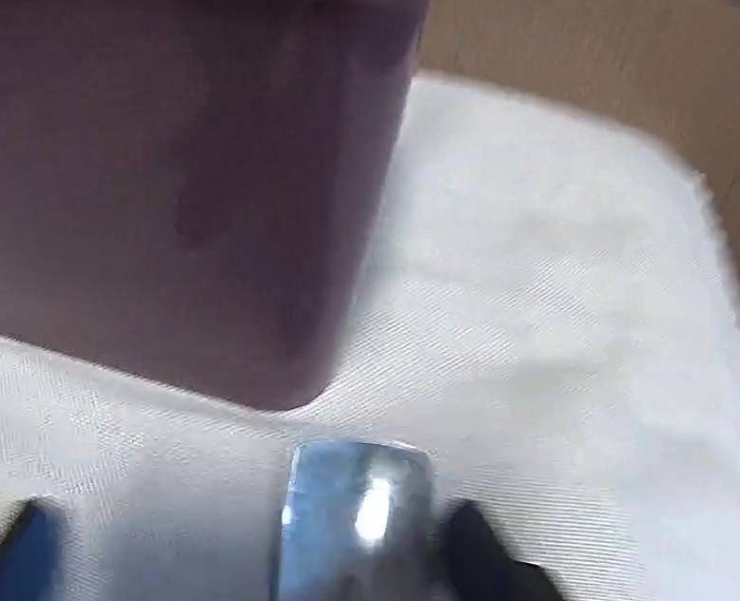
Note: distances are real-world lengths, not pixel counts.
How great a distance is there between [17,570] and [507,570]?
0.085m

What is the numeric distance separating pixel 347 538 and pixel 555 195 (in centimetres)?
15.3

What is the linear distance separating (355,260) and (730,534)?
0.128 meters

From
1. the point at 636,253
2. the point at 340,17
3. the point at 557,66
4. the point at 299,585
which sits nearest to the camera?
the point at 340,17

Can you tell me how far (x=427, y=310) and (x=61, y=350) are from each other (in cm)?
10.3

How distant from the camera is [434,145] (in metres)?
0.229

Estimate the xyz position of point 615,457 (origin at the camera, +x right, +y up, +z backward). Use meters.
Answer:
(0.067, -0.039, -0.142)

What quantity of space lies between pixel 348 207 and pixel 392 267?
85mm

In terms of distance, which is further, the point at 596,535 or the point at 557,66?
the point at 557,66

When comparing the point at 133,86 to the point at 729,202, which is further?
the point at 729,202

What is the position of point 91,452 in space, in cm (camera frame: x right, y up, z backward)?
(-6.6, -3.6, -12.5)

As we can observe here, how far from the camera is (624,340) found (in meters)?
0.169

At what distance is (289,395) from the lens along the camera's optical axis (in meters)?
0.138

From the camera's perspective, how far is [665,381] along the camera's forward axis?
160 mm

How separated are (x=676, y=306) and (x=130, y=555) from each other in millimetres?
182

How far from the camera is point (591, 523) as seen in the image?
0.129 meters

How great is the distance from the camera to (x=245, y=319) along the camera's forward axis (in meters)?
0.116

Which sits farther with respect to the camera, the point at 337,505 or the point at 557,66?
the point at 557,66

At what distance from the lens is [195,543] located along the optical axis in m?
0.116

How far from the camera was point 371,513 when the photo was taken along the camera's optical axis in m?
0.123

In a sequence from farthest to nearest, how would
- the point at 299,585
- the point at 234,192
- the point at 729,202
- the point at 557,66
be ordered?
1. the point at 729,202
2. the point at 557,66
3. the point at 299,585
4. the point at 234,192

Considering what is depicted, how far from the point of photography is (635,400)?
154 mm

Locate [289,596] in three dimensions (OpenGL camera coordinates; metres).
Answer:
(-0.015, -0.062, -0.111)
